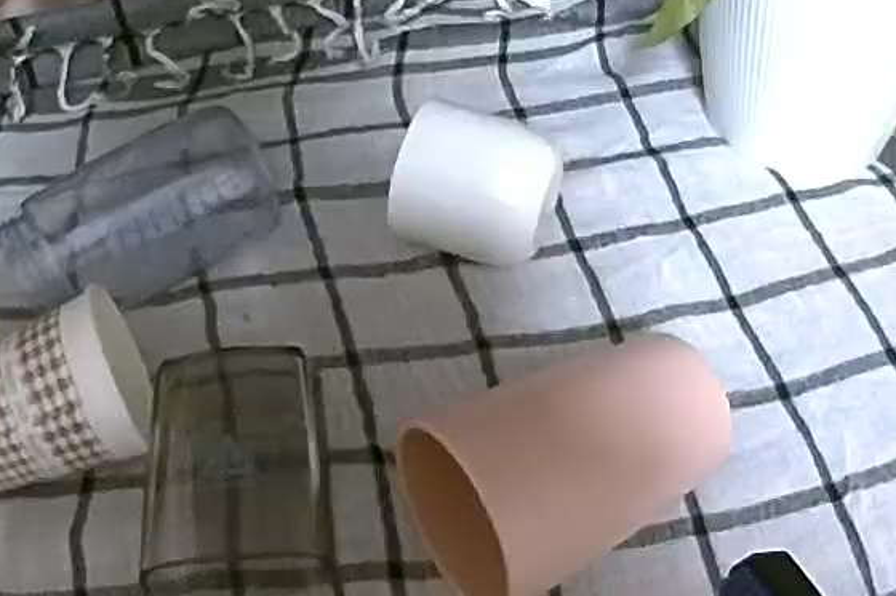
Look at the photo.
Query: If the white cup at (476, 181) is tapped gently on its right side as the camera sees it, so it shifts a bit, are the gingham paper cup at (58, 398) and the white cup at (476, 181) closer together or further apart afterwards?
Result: closer together
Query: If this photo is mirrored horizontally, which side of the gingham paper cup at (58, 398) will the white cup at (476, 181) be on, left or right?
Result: left
